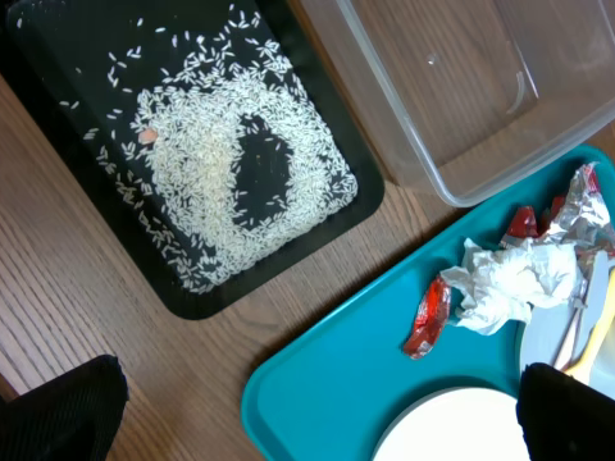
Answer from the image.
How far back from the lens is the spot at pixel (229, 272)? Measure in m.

0.34 metres

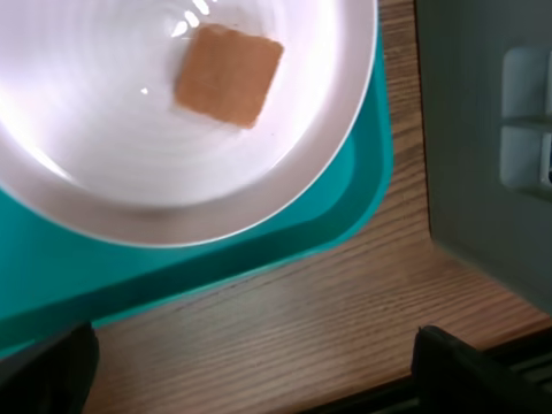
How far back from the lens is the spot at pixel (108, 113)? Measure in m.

0.17 metres

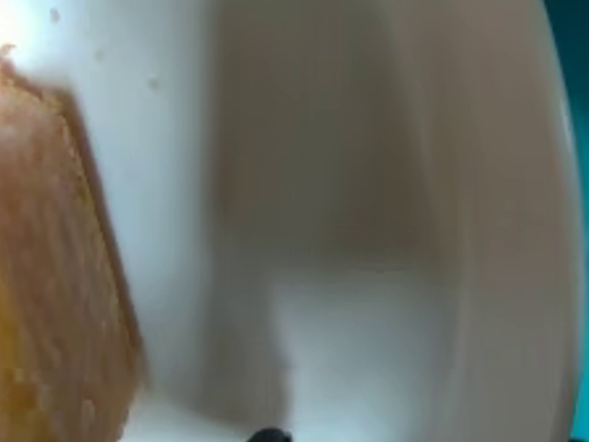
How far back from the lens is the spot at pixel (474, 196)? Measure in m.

0.08 metres

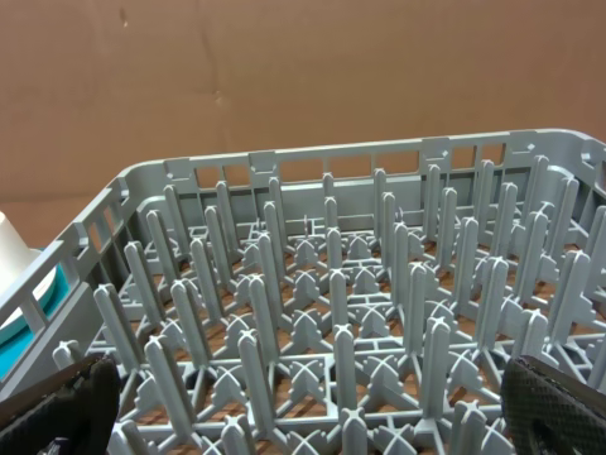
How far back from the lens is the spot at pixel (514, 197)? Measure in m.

0.35 metres

